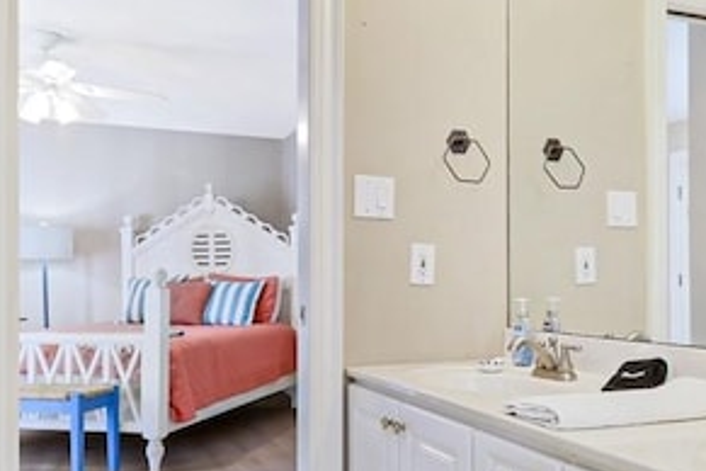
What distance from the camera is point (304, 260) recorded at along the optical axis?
198 centimetres

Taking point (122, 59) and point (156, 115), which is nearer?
point (122, 59)

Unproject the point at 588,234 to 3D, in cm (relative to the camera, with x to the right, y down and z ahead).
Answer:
(66, 0, 194)

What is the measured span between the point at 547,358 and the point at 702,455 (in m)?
0.88

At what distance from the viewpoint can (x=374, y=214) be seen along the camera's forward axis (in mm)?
2033

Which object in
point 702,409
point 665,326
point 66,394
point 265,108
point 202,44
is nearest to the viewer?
point 702,409

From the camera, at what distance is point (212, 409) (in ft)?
14.6

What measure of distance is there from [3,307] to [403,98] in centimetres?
117

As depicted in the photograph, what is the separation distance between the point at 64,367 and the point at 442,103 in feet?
9.56

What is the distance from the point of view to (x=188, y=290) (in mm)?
5893

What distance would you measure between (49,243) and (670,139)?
5.57m

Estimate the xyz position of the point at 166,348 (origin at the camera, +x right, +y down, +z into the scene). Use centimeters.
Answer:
(-101, 63, 399)

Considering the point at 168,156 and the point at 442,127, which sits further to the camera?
the point at 168,156

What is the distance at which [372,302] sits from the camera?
2.01 meters

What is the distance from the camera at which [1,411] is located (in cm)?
169

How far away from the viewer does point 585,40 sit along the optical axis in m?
1.98

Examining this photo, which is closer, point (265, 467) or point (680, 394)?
point (680, 394)

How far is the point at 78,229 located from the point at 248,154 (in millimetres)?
1677

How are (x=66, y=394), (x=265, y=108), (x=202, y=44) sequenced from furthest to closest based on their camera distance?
1. (x=265, y=108)
2. (x=202, y=44)
3. (x=66, y=394)

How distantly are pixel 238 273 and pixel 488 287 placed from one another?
4.44 m

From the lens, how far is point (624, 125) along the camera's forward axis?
182 cm

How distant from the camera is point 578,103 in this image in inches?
78.4

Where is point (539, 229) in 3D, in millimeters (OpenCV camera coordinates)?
(565, -14, 2091)
